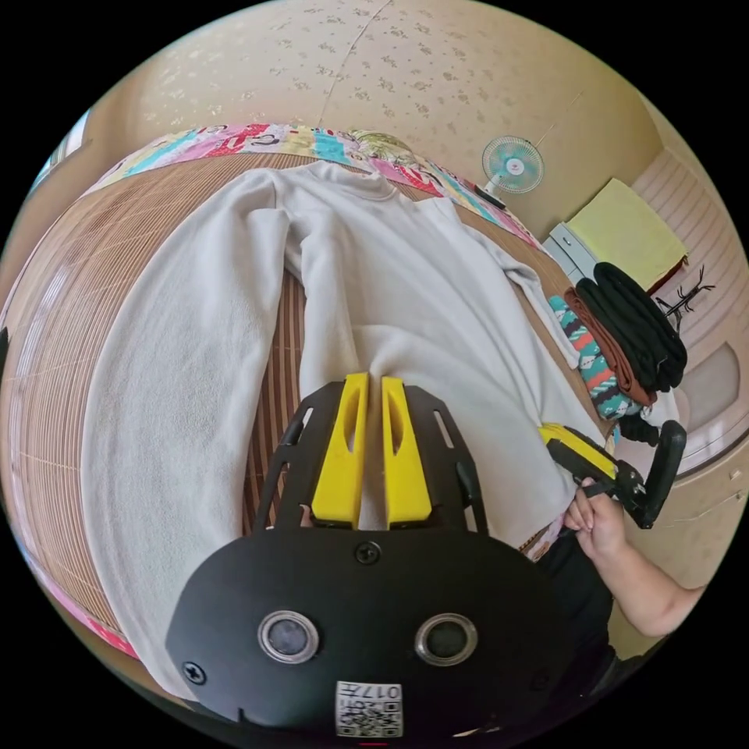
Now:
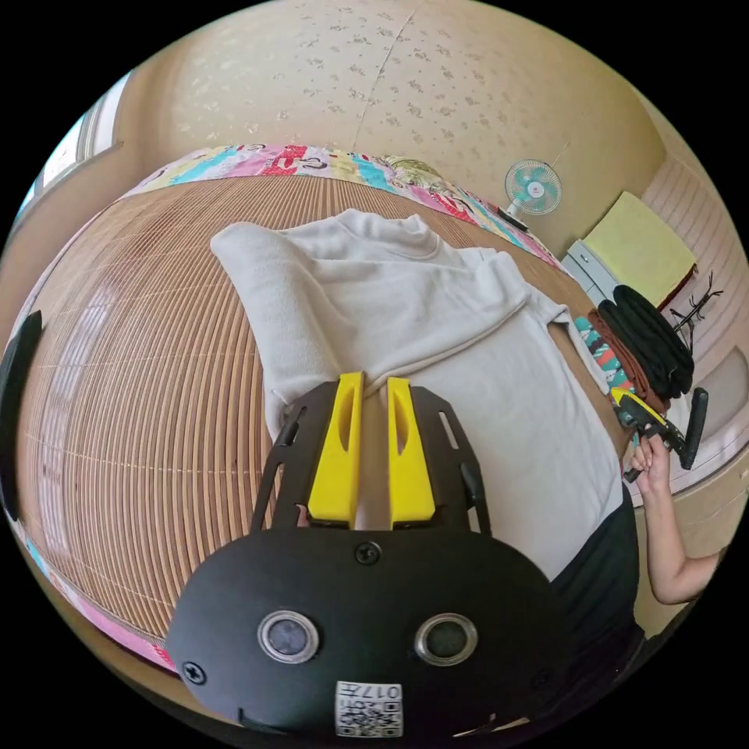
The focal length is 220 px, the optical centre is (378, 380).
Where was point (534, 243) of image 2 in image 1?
[511, 221]
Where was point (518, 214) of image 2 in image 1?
[496, 192]
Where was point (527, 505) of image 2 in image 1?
hidden
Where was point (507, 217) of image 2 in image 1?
[484, 194]
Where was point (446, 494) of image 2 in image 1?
on the gripper
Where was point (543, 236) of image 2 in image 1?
[522, 216]
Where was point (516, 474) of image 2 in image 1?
hidden
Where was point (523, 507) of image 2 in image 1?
hidden
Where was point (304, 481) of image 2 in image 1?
on the gripper
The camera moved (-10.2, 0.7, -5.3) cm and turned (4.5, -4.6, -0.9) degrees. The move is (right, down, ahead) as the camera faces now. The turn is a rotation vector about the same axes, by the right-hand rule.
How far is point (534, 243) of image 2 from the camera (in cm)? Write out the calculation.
In image 1: (511, 221)
Lens distortion: too large to triangulate
Estimated depth ≈ 99.0 cm
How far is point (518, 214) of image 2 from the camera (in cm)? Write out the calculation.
In image 1: (496, 192)
Lens distortion: too large to triangulate
Estimated depth ≈ 111.2 cm
